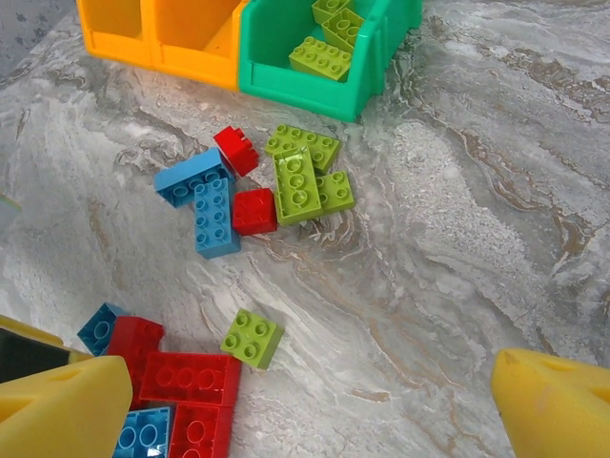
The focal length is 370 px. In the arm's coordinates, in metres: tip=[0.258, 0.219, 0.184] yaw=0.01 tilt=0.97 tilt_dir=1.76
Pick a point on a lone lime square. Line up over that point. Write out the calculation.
Lone lime square: pixel (252, 338)
Spot straight below the gripper: (376, 407)
Offset right in the image ≈ -0.079 m
Offset up in the image ≈ 0.045 m
Image right, in the arm's axes = (cos(yaw), sin(yaw)) = (cos(0.01), sin(0.01)) = (1.000, 0.010)
Image up, in the arm's axes = (-sin(yaw), cos(yaw)) = (-0.010, 1.000)
Move = offset right · image right + offset up · image up = -0.079 · (1.000, 0.010) + 0.045 · (-0.010, 1.000) = (-0.079, 0.044) m
New position = tip + move = (0.258, 0.219) + (-0.079, 0.044) = (0.179, 0.263) m
Distance to move = √((-0.079)² + 0.044²) = 0.090 m
Lined up to begin with (within 0.02 m)? 0.090 ≥ 0.02, so no
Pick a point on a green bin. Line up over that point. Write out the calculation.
Green bin: pixel (315, 92)
Spot straight below the gripper: (376, 407)
Offset right in the image ≈ -0.022 m
Offset up in the image ≈ 0.237 m
Image right, in the arm's axes = (cos(yaw), sin(yaw)) = (cos(0.01), sin(0.01)) = (1.000, 0.010)
Image up, in the arm's axes = (-sin(yaw), cos(yaw)) = (-0.010, 1.000)
Move = offset right · image right + offset up · image up = -0.022 · (1.000, 0.010) + 0.237 · (-0.010, 1.000) = (-0.024, 0.237) m
New position = tip + move = (0.258, 0.219) + (-0.024, 0.237) = (0.234, 0.456) m
Distance to move = √((-0.024)² + 0.237²) = 0.238 m
Lined up to begin with (within 0.02 m)? 0.238 ≥ 0.02, so no
